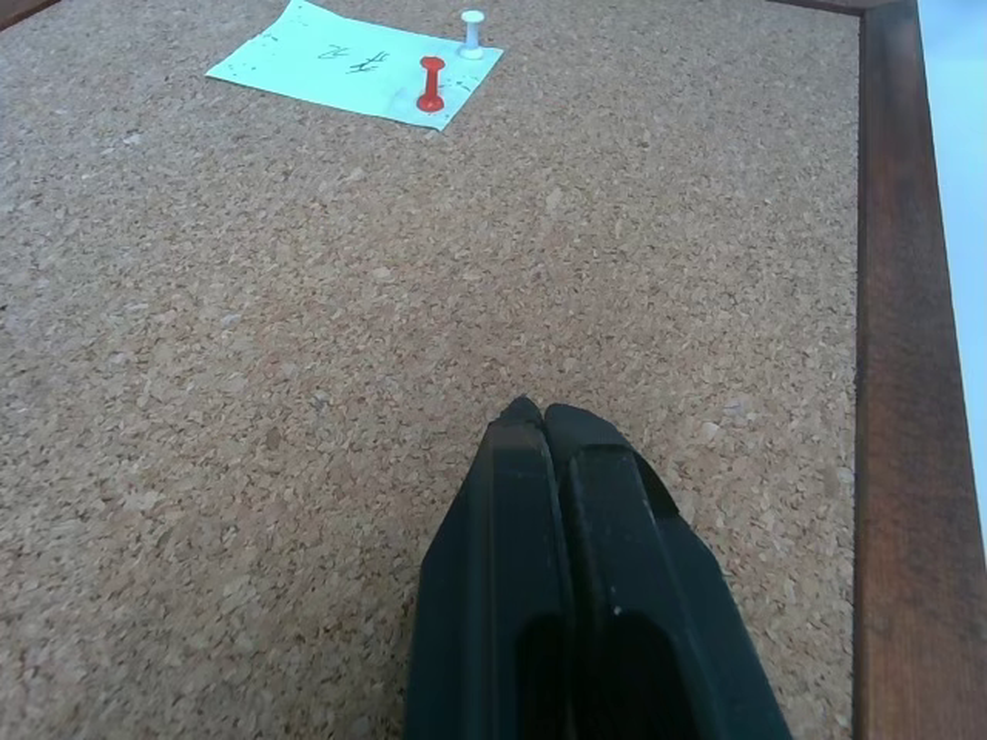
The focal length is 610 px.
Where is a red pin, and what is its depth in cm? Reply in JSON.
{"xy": [431, 82], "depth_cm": 16.8}
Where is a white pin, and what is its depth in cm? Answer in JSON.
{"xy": [474, 26], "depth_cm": 18.7}
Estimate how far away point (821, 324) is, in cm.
12.4
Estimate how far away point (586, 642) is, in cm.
5.9
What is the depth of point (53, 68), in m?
0.18
